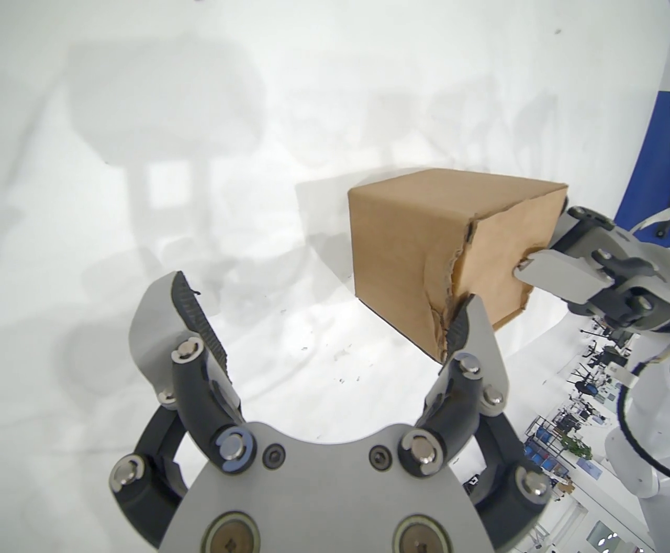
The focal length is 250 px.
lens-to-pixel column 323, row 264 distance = 164 mm
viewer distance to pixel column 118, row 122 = 89 mm
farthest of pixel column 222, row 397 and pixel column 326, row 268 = pixel column 326, row 268
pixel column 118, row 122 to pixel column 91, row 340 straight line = 99 mm
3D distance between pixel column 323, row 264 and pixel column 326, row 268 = 5 mm
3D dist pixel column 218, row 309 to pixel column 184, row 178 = 70 mm
